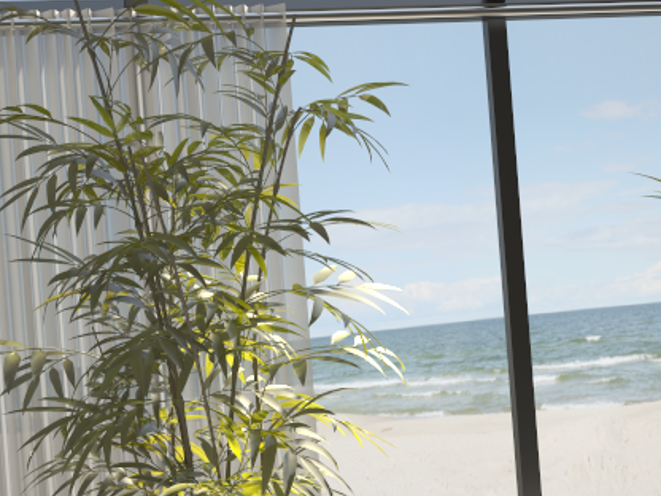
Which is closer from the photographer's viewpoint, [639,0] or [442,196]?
[639,0]

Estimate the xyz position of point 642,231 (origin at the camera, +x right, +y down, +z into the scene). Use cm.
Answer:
(353, -19, 1576)

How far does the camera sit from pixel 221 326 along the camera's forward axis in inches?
94.1

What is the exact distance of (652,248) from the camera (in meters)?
15.8

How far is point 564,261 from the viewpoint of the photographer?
15.8m

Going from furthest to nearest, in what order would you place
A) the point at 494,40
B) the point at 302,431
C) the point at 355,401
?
the point at 355,401
the point at 494,40
the point at 302,431

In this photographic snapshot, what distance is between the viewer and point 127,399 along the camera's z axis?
234 centimetres

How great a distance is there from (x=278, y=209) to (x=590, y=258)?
11.3 meters

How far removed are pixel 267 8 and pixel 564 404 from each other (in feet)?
37.8

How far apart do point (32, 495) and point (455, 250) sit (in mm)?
11290

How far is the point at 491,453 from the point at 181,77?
37.8 ft

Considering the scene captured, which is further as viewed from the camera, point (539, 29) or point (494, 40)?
point (539, 29)

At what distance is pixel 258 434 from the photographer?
2193 mm

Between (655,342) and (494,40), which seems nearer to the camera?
(494,40)

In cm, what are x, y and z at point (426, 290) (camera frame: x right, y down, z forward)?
(108, 47, 1573)

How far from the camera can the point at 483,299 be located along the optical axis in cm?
1577

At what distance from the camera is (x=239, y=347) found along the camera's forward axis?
230 cm

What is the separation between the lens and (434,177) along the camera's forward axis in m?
15.7

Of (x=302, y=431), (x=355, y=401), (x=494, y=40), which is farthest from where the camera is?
(x=355, y=401)

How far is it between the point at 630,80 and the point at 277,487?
1409 centimetres

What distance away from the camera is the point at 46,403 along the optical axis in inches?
187

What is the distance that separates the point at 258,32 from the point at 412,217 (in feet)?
35.7

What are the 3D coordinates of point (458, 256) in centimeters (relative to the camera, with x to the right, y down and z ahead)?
(144, 10, 1575)
